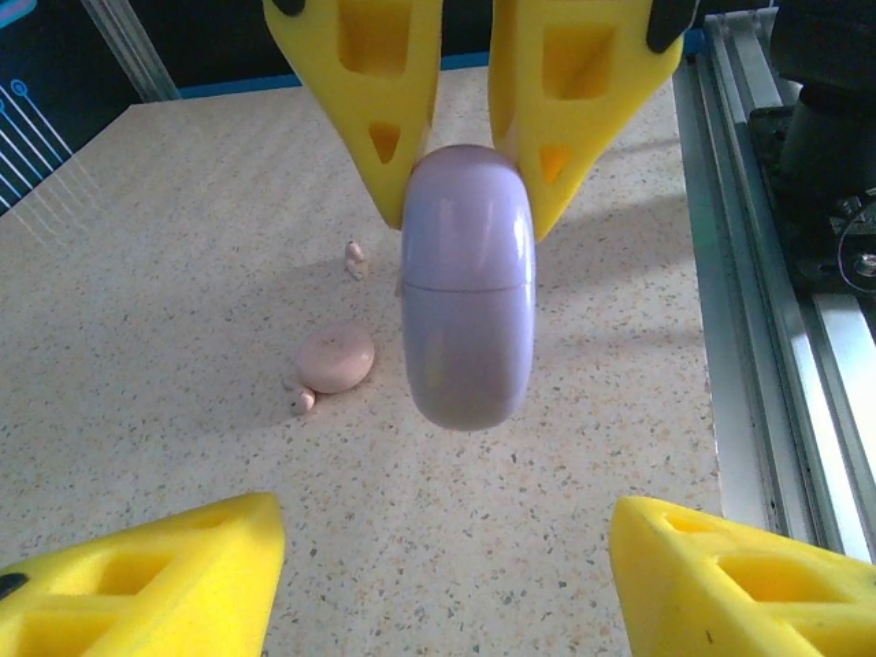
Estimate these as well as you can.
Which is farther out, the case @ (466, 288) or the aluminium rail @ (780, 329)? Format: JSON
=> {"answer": "aluminium rail"}
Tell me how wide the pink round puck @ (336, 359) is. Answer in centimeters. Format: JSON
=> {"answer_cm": 5.0}
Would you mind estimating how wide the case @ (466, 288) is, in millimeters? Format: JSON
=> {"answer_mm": 19}
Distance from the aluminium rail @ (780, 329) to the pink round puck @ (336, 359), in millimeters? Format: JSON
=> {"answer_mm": 256}
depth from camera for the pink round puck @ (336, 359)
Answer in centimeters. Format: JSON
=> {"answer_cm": 31.9}
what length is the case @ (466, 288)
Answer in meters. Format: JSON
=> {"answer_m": 0.044}
